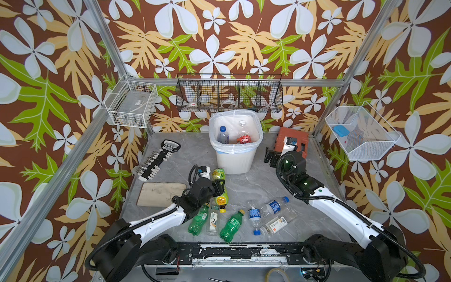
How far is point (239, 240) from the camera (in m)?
0.800
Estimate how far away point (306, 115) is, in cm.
114.6
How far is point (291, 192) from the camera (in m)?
0.582
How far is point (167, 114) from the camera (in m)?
1.143
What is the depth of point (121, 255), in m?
0.412
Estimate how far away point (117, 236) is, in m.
0.412
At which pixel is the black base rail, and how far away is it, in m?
(193, 254), 0.763 m
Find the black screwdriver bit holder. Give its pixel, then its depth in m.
(146, 172), 1.014 m
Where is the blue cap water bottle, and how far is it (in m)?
(273, 207), 0.843 m
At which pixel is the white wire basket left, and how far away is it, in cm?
(130, 103), 86.5 cm
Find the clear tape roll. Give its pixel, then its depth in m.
(227, 102), 0.997 m
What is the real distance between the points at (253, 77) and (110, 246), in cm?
92.8
